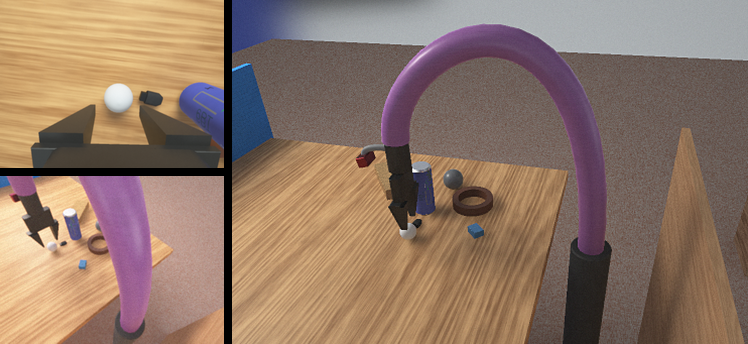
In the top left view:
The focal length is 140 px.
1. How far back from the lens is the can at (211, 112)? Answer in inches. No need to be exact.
About 6 inches.
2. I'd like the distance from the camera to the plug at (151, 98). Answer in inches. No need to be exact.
It's 8 inches away.
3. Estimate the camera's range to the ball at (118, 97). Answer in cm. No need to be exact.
17 centimetres from the camera.
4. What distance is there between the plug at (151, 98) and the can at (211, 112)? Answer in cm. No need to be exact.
About 7 centimetres.
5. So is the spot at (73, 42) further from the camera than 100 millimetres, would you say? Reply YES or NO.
YES
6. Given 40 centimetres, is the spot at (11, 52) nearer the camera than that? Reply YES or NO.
YES
